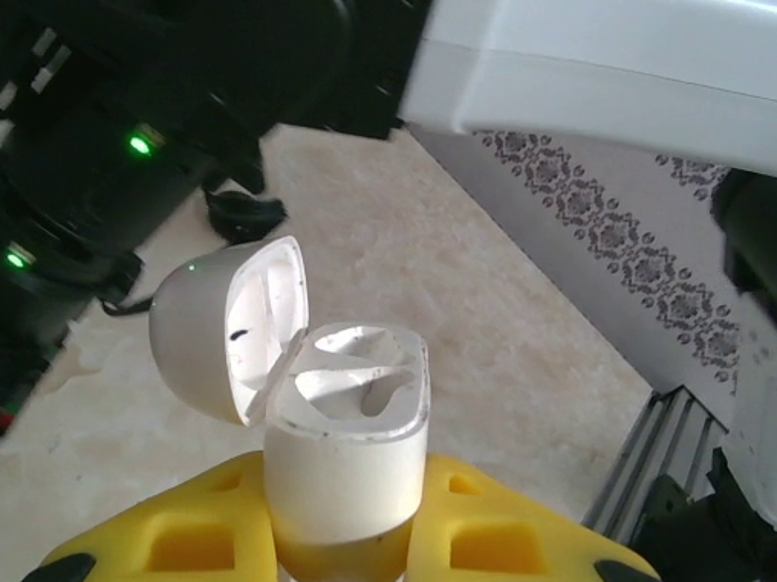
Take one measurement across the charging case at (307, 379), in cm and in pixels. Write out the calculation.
Physical span ≈ 4.3 cm
Opposite edges: (215, 254), (409, 517)
Apparent span = √((409 - 215)² + (517 - 254)²) = 327 px
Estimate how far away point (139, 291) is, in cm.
38.7
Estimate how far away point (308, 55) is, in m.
0.136
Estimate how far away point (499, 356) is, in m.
0.567
